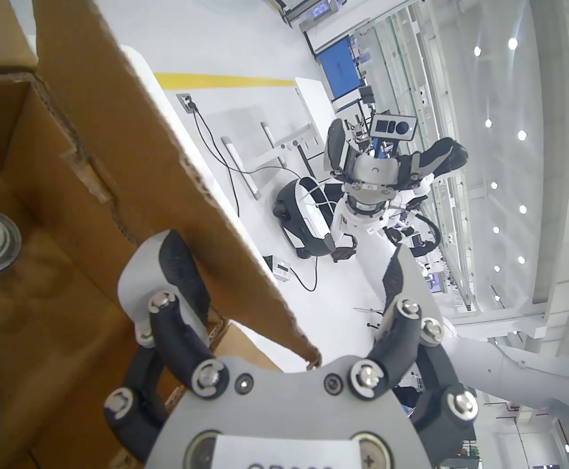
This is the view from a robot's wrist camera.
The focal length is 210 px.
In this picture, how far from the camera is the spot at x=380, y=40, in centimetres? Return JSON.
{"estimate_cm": 498.8}
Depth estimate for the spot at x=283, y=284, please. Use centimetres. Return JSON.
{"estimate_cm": 172.8}
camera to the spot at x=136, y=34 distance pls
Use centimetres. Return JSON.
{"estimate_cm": 111.8}
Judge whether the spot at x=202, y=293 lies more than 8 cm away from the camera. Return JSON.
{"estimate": true}
